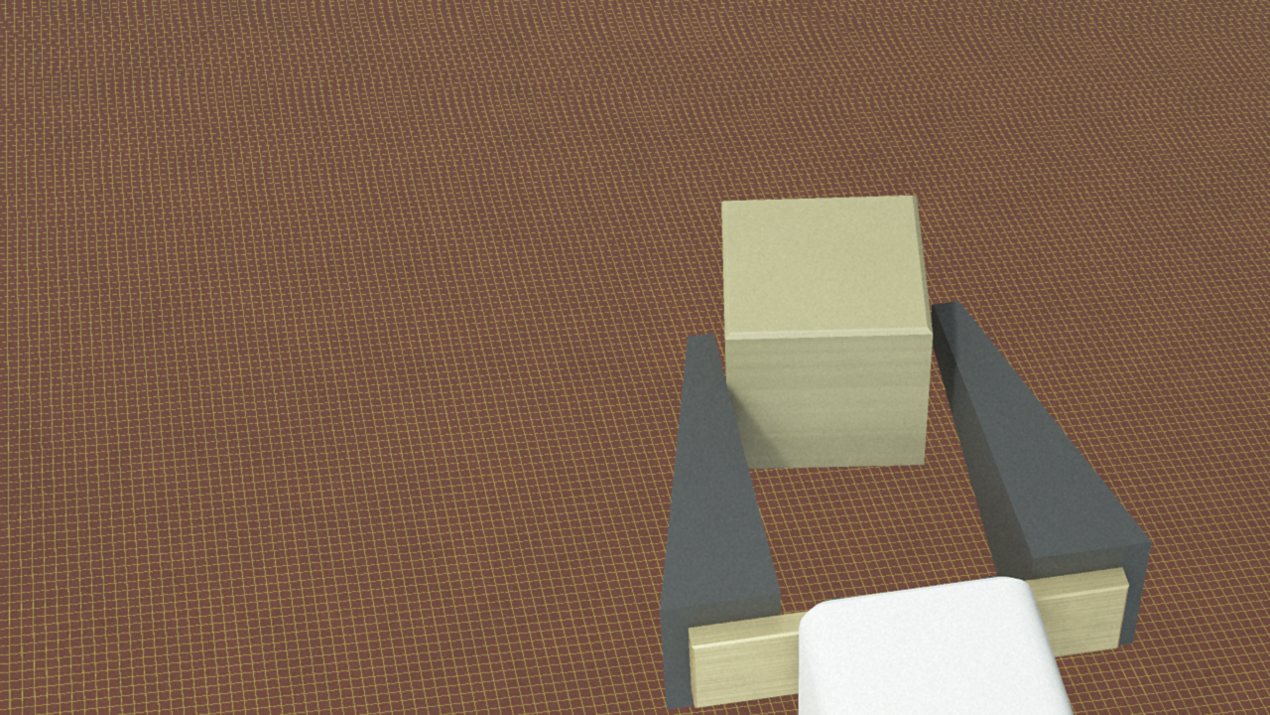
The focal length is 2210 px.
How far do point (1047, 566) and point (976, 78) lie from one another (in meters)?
1.95

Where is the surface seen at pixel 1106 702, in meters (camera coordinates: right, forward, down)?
(0.369, 1.729, 0.270)

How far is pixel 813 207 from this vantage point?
56.4 cm

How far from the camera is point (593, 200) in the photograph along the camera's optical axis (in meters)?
2.17

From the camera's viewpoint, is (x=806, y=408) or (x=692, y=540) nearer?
(x=692, y=540)

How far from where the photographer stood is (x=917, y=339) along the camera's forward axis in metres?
0.53

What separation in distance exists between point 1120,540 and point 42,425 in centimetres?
151.4

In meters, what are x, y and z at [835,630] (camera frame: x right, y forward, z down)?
(0.043, 0.471, 0.058)

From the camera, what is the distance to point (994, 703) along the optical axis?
0.46 m

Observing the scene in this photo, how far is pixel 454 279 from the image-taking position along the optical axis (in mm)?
2065

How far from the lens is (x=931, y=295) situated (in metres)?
2.10

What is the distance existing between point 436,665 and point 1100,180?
0.94 m

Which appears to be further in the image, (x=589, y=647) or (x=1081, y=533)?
(x=589, y=647)

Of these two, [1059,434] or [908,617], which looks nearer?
[908,617]

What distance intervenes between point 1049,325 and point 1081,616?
5.284 ft

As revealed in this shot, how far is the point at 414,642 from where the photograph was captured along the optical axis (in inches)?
67.87

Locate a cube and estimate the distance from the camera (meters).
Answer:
[826,331], 0.533 meters

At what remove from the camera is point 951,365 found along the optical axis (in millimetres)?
552
